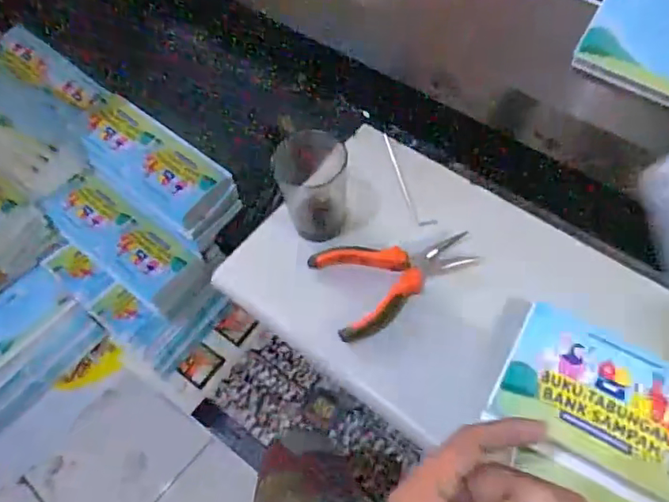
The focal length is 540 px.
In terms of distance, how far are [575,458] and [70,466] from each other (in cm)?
104.9

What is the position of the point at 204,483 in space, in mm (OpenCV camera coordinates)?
(-261, 468, 1093)

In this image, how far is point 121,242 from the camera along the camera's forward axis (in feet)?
3.36

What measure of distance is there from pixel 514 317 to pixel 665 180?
0.796 feet

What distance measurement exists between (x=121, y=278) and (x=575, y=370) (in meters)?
0.85

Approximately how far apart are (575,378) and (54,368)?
109.3cm

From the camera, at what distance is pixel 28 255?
110.7 cm

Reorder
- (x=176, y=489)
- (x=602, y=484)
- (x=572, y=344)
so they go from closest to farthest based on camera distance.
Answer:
(x=602, y=484), (x=572, y=344), (x=176, y=489)

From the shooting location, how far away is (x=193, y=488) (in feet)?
3.57

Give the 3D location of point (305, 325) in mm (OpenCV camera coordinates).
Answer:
(-26, 69, 503)

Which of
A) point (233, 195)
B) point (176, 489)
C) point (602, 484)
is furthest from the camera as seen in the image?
point (176, 489)

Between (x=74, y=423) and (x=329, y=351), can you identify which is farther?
(x=74, y=423)

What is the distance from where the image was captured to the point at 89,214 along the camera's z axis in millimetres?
1053

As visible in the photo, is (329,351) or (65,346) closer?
(329,351)

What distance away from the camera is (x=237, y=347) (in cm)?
120.5

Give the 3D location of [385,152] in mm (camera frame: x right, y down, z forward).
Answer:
(57, -108, 597)

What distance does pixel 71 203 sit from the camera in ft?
3.49

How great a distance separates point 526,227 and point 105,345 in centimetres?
103.8

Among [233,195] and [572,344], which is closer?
[572,344]

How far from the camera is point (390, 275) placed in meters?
0.51

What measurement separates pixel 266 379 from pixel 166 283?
300mm

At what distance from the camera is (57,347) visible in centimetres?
115.8

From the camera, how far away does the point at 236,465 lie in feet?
3.62
